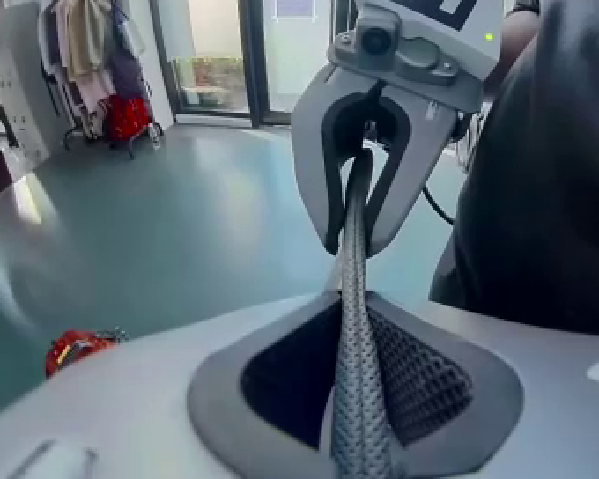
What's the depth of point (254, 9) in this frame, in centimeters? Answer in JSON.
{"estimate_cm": 126.9}
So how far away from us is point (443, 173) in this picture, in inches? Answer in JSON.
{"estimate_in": 57.3}
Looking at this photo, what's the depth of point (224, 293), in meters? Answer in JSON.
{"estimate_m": 1.137}
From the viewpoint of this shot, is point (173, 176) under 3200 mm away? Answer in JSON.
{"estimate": true}
